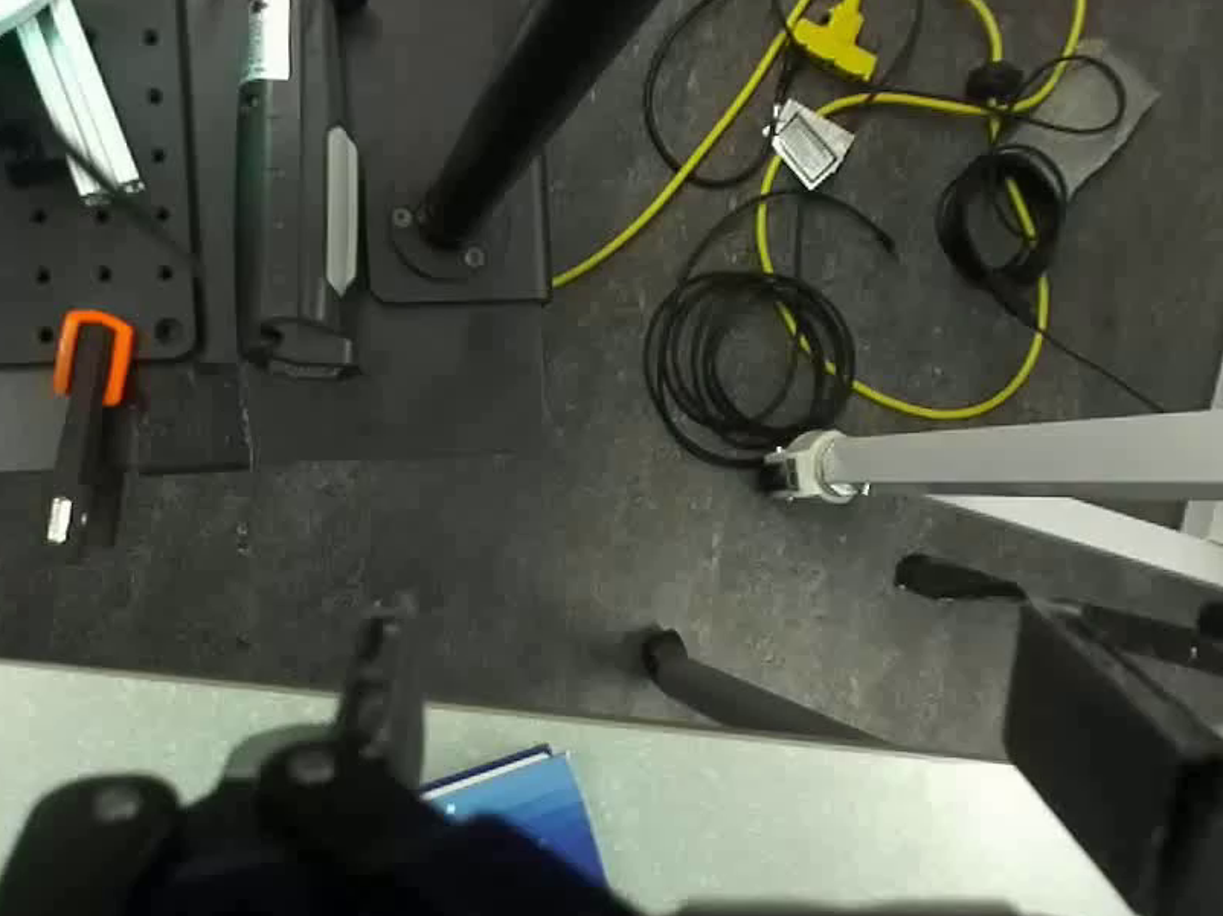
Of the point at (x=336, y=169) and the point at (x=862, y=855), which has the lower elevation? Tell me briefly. The one that's lower is the point at (x=862, y=855).
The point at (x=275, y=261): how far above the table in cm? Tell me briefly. Measured up from the table, the point at (x=275, y=261) is at 3.3 cm.
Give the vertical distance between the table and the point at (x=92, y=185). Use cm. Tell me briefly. The point at (x=92, y=185) is 1.8 cm above the table.
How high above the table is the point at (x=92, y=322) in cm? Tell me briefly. Relative to the table, the height of the point at (x=92, y=322) is 2.1 cm.
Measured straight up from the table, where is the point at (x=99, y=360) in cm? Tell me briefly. Relative to the table, the height of the point at (x=99, y=360) is 2.2 cm.
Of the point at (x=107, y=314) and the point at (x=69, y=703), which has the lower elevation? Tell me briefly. The one that's lower is the point at (x=69, y=703).
